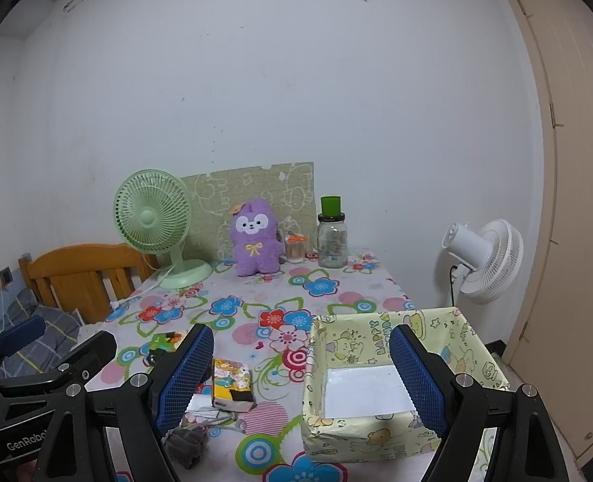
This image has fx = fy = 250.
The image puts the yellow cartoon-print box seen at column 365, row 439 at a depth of 15.2cm.
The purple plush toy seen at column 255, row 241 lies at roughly 67.2cm from the camera.
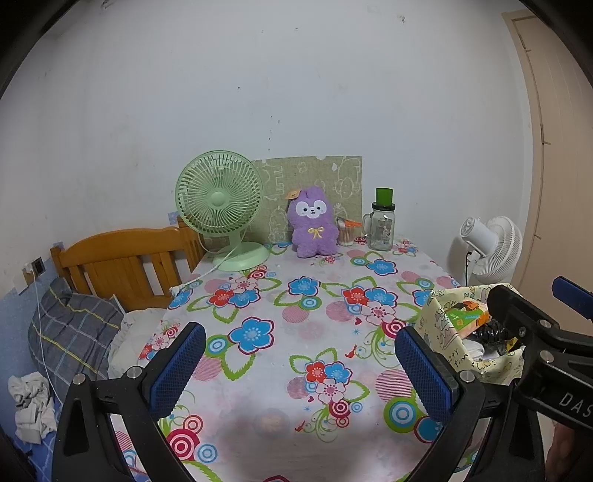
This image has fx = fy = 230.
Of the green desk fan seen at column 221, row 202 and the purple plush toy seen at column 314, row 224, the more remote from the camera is the purple plush toy.
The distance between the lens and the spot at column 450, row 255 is 86.4cm.
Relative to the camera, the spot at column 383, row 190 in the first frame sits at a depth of 76.6cm.
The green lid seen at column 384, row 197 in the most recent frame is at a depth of 61.3cm.
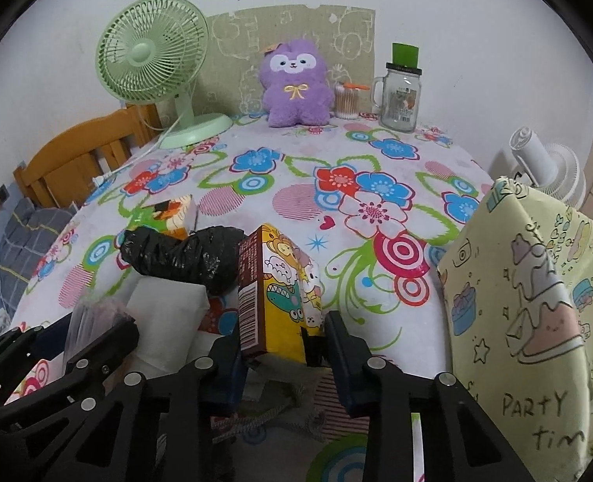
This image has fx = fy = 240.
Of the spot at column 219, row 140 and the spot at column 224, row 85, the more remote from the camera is the spot at column 224, row 85.
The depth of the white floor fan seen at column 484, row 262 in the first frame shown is 62.6cm.
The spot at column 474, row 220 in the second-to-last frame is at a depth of 65.0cm.
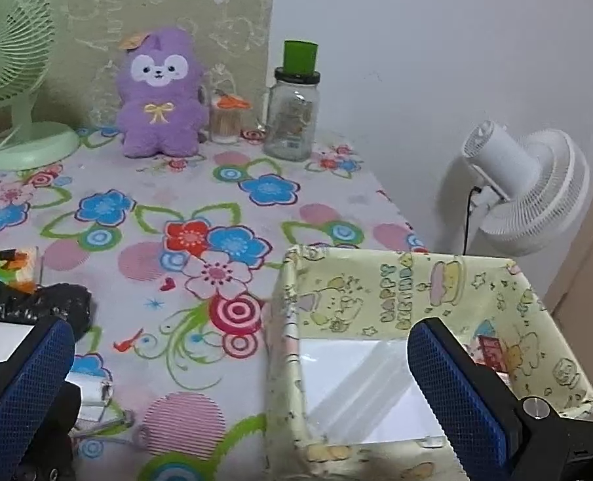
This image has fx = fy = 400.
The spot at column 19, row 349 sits 8.0cm from the camera.
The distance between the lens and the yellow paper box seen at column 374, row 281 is 29.4cm.
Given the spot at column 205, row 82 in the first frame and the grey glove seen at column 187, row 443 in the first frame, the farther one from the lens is the spot at column 205, row 82 in the first frame.
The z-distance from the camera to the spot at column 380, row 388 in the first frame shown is 27.5cm.
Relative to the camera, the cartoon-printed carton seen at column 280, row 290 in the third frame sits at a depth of 10.0cm.
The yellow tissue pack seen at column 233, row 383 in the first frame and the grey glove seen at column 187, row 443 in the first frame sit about 10.5cm from each other.
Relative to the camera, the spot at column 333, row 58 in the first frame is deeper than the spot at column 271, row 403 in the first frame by 36.0cm.
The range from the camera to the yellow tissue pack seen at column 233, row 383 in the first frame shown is 28.1cm.
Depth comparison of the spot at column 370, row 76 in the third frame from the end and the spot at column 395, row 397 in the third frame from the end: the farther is the spot at column 370, row 76 in the third frame from the end.
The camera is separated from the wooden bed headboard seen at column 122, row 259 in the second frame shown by 71.9cm.
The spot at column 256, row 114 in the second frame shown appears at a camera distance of 60.1cm.
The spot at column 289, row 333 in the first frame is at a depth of 42.5cm.
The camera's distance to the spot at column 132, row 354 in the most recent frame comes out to 29.5cm.
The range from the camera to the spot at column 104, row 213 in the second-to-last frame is 26.6cm.
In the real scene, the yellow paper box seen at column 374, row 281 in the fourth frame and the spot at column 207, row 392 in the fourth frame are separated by 14.8cm, point to point.
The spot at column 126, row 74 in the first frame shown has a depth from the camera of 60.3cm.
